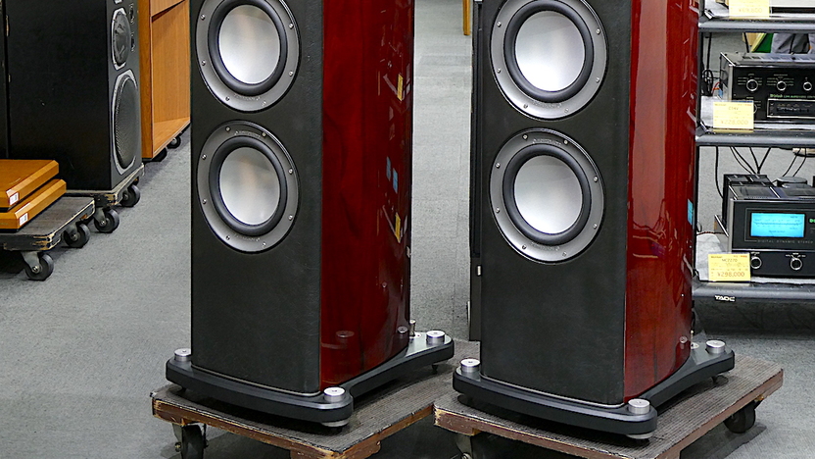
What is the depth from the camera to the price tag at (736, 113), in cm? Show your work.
Edges: (712, 115), (754, 115)
Real size across the view: about 10.0 cm
Size in pixels = 754 - 712 = 42 px
Focal length: about 1470 px
Depth = focal length * real size / size in pixels = 1470 * 10.0 / 42 = 350.0 cm
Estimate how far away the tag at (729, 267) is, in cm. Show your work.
Edges: (708, 267), (750, 267)
Real size across the view: about 10.4 cm
Size in pixels = 750 - 708 = 42 px
Depth = focal length * real size / size in pixels = 1470 * 10.4 / 42 = 364.0 cm
